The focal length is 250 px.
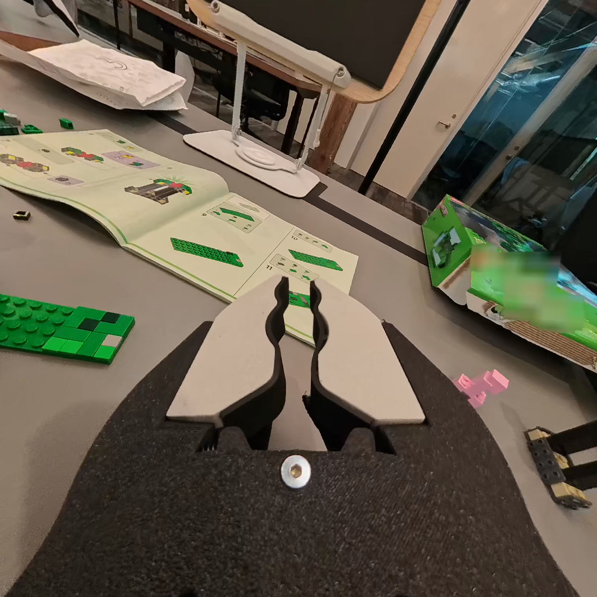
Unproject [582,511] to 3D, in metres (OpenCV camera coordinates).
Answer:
(0.218, 0.163, 0.192)

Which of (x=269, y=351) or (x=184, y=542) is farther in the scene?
(x=269, y=351)

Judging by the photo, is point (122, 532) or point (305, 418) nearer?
point (122, 532)

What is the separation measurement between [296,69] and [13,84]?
0.387 metres

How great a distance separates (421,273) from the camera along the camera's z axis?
388mm

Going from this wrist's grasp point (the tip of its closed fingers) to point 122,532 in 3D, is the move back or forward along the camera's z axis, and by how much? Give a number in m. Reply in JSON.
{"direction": "back", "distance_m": 0.102}

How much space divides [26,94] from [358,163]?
3.735m

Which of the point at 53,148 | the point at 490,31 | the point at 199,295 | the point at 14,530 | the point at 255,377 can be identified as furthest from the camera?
the point at 490,31

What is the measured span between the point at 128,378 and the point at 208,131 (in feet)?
1.683

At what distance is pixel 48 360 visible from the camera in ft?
0.450

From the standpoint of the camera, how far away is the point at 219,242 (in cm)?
25.8

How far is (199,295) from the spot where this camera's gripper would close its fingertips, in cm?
10.3

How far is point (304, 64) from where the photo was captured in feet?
1.129

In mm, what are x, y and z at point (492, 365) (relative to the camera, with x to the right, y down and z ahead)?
(219, 76, 283)

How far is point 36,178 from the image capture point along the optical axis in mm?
228

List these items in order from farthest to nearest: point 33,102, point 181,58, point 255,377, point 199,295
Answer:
point 181,58
point 33,102
point 199,295
point 255,377

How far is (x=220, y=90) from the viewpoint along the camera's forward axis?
197.0 cm

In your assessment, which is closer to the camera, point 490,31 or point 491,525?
point 491,525

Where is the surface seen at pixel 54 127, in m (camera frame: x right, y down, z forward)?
(-0.295, -0.207, 0.303)

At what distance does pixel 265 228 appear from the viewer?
1.014 ft

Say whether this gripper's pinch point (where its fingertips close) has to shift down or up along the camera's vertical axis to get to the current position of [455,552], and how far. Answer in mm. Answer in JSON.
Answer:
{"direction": "down", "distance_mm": 50}

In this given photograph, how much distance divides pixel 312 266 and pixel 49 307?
0.220 metres

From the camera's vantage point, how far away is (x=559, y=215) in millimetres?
2748

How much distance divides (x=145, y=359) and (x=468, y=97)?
13.065 ft

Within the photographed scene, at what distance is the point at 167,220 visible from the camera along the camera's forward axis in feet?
0.825

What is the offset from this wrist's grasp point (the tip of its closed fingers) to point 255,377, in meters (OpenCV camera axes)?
(-0.013, 0.033, -0.071)

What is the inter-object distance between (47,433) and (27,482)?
0.063 feet
